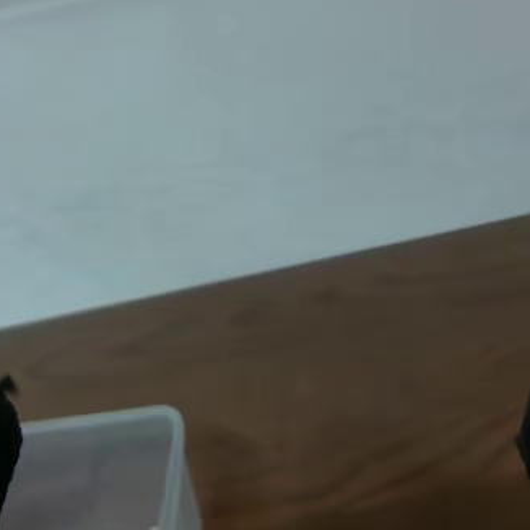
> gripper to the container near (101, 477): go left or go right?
My answer: left.
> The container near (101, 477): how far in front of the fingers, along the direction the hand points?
Still 19.4 centimetres.
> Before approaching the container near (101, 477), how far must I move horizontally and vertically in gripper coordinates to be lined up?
Move 11.7 centimetres left and 23.7 centimetres down.
